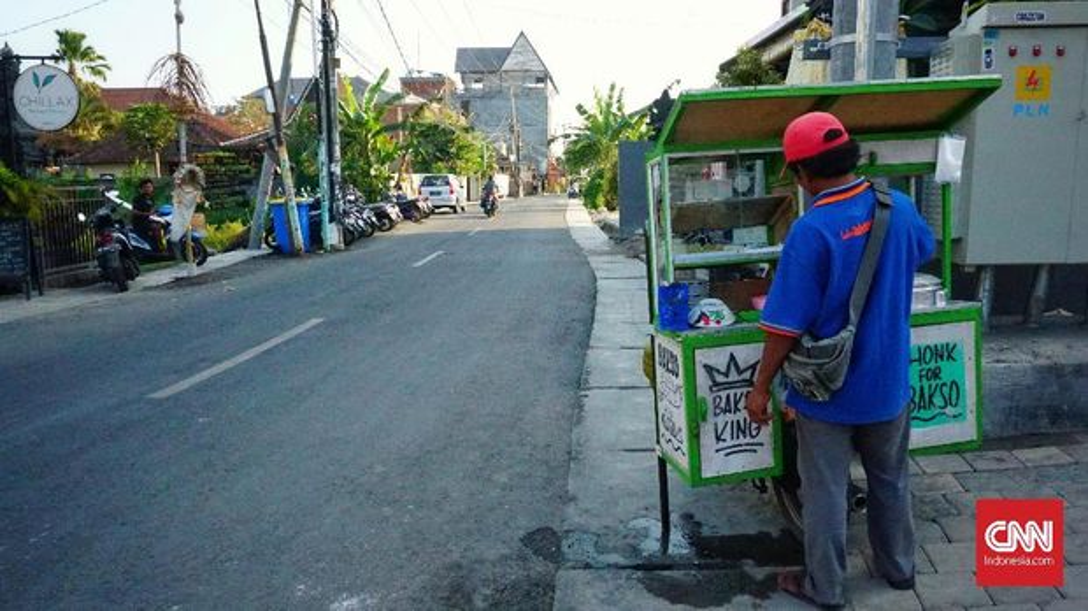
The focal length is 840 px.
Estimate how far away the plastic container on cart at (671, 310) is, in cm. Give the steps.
Opposite edges: (673, 282), (673, 331)
Real size ~ 21.2 cm
Size in pixels = 331 - 282 = 49 px
Distance from the camera = focal length * real size / size in pixels = 840 * 21.2 / 49 = 363.4 cm
